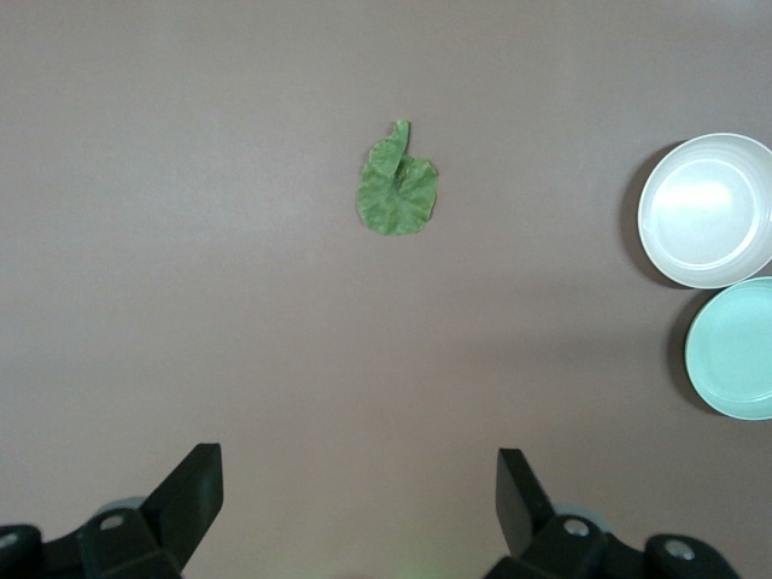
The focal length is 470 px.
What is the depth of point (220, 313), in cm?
65.3
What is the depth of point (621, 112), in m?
0.608
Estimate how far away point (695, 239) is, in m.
0.619
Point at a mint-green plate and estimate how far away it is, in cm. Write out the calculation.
Location: (730, 334)
Edges: (728, 288), (728, 415)
Span in pixels = 415 − 288 = 127 px
Physical span ≈ 17.4 cm
Distance = focal length × physical span / span in pixels = 470 × 17.4 / 127 = 64.4 cm
